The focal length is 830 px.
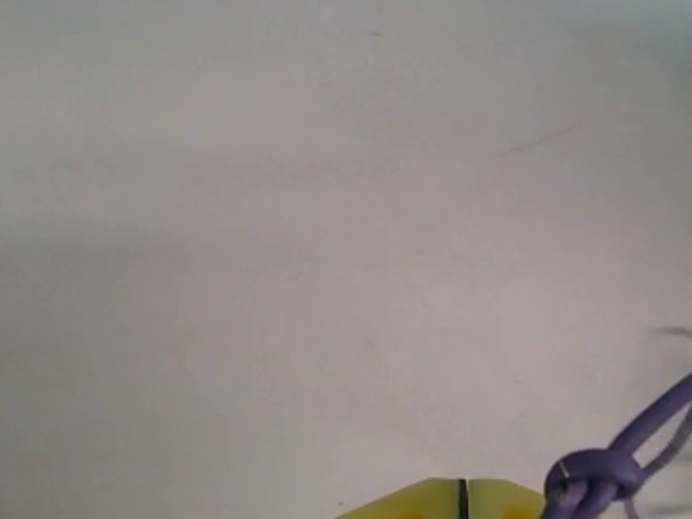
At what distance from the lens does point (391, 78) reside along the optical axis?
0.659ft

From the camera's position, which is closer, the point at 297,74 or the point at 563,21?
the point at 297,74

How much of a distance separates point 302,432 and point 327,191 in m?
0.053

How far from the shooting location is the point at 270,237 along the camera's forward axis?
176mm

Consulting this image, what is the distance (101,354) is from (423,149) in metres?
0.087

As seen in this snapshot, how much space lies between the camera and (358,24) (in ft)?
0.664

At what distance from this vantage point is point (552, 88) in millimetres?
222

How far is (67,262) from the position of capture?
15.9 cm

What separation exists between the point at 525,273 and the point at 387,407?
0.051 meters

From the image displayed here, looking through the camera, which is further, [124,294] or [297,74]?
[297,74]

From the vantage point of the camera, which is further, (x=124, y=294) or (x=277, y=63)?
(x=277, y=63)

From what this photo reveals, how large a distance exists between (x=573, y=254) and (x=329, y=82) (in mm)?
75

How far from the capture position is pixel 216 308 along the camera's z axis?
0.547 ft

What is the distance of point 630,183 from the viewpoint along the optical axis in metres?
0.223

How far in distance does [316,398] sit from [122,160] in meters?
0.061

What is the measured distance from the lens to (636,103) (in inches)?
9.22

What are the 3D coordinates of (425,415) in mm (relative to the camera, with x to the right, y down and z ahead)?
(17, 33, 177)

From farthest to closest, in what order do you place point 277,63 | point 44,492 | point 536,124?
point 536,124 > point 277,63 > point 44,492

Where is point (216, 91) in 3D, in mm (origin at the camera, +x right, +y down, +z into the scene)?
(-28, -37, 181)

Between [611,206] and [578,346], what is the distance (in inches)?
1.71

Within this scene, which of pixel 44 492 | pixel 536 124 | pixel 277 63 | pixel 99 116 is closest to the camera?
pixel 44 492

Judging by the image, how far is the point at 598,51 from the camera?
235 millimetres

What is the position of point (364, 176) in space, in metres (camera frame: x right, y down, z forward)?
(0.005, -0.019, 0.189)
